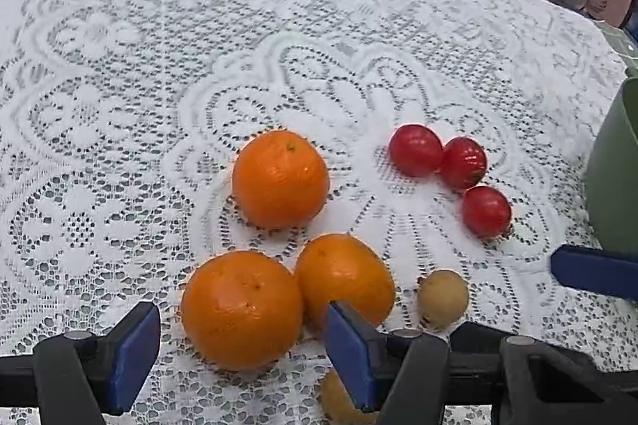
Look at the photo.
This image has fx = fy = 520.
A bar sliding in from the right side of the image would reach which one last, the orange at (239, 303) or the small red fruit at (414, 146)?
the orange

A curtain drawn sideways across the camera's view hides the orange at (239, 303) sooner than the small red fruit at (414, 146). Was it drawn from the left or right?
left

If the camera's far clipping plane were pulled steadily inward, which of the small red fruit at (414, 146) or the orange at (239, 303) would get clipped first?
the small red fruit

Treated as a south-up map, would the orange at (239, 303) lie to the south of the small red fruit at (414, 146)?
no

Dragging both straight at the camera, does the orange at (239, 303) reach it after the small red fruit at (414, 146)?
no

